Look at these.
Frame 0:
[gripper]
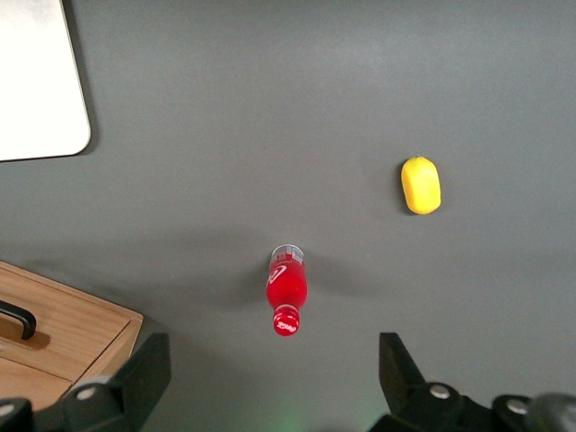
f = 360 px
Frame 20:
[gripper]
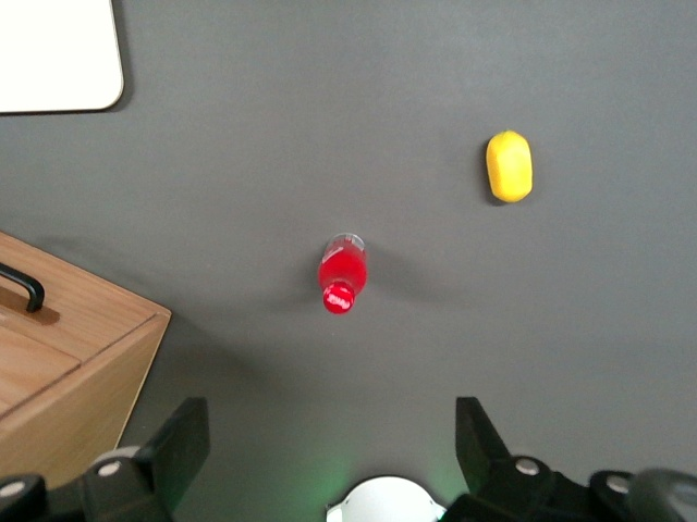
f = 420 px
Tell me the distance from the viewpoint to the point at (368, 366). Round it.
~0.59 meters

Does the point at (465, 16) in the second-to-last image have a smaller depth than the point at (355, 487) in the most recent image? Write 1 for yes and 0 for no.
1

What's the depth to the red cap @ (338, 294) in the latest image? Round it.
~0.37 meters

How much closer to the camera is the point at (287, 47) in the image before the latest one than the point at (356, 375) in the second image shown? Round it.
0.11 meters

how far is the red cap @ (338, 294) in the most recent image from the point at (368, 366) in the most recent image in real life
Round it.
~0.25 meters

